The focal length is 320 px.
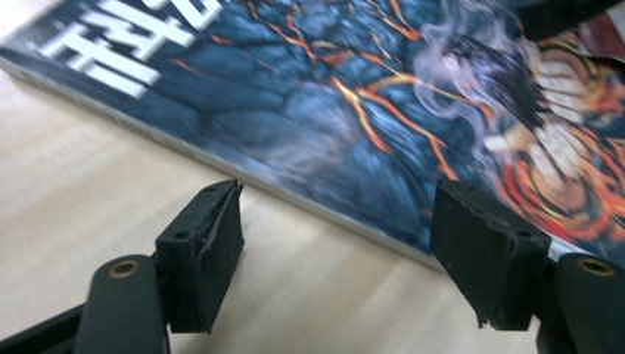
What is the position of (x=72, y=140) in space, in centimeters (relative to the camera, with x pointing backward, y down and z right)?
(-11.4, -1.3, -8.6)

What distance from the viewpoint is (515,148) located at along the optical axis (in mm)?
136

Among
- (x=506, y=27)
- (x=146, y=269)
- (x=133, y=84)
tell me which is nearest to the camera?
(x=146, y=269)

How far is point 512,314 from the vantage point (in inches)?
2.62

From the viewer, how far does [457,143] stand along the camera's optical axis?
0.13 metres

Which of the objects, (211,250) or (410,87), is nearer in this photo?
(211,250)

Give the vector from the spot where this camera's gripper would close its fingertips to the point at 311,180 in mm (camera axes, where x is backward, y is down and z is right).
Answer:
(-1, -6, -10)

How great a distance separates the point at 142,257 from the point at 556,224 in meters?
0.14

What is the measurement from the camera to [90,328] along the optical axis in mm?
48

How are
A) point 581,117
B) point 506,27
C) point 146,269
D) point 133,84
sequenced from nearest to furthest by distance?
1. point 146,269
2. point 133,84
3. point 581,117
4. point 506,27

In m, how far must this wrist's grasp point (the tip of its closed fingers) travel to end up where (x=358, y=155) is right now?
0.02

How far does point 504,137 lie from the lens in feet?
0.45

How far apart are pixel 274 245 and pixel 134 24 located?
11.1 centimetres

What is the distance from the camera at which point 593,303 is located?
0.169 ft

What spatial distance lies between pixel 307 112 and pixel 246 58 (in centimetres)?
3.6

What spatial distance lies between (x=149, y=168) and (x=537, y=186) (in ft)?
0.49

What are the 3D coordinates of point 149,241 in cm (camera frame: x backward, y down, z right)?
(-10.4, 2.1, -5.3)

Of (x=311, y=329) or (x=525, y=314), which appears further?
(x=311, y=329)

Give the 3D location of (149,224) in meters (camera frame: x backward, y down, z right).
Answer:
(-0.107, 0.016, -0.055)

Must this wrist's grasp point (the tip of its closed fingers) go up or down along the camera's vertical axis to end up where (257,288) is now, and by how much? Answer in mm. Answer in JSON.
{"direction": "down", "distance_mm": 29}

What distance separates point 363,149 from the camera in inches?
4.85

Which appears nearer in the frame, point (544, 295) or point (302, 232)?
point (544, 295)

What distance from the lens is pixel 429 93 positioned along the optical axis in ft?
0.47

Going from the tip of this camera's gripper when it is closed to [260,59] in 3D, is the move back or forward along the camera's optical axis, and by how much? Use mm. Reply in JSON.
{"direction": "forward", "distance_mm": 21}

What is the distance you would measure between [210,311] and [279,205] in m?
0.05

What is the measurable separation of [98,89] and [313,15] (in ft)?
0.32

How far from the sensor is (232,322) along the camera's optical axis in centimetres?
9.9
